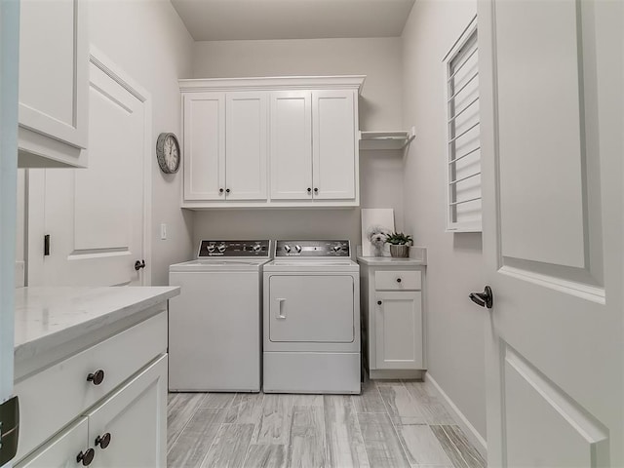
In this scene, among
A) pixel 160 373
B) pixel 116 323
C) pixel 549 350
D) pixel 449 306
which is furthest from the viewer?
pixel 449 306

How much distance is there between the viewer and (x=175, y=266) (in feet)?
7.16

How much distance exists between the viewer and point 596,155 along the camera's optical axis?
0.48 metres

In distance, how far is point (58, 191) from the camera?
4.43 ft

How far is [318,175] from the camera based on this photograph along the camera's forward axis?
8.33 feet

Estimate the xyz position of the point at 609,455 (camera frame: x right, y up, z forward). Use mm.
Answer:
(444, -331, 461)

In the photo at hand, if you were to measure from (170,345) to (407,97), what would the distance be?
8.91ft

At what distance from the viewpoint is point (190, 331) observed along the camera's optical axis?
215cm

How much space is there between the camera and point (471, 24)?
1.48m

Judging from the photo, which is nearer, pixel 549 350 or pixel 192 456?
pixel 549 350

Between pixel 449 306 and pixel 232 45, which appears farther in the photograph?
pixel 232 45

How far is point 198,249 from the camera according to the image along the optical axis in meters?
2.84

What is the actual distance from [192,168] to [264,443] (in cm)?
205

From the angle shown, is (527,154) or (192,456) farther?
(192,456)

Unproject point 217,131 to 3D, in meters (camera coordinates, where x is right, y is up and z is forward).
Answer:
(-0.78, 0.86, 2.58)

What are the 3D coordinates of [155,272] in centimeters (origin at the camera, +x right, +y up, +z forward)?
(-108, -27, 213)

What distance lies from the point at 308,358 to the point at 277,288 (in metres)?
0.53

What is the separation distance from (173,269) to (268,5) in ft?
7.12

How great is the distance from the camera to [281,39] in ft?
9.39

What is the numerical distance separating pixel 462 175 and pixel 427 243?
0.64 m

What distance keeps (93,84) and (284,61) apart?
178cm

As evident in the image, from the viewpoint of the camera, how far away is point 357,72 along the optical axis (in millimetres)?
2861

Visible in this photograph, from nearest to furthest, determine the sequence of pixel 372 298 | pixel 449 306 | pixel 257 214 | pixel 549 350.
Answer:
pixel 549 350
pixel 449 306
pixel 372 298
pixel 257 214
